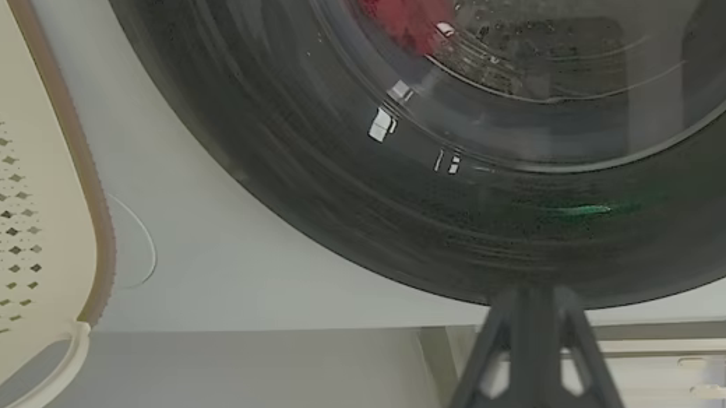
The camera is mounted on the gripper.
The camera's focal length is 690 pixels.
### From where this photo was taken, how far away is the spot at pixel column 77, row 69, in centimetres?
49.1

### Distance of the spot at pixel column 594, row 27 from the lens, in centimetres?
43.1

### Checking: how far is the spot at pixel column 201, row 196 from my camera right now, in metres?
0.527

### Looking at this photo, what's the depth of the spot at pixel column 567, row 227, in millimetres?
420

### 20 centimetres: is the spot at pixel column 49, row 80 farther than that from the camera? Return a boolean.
True

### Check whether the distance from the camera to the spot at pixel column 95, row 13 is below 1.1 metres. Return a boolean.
True

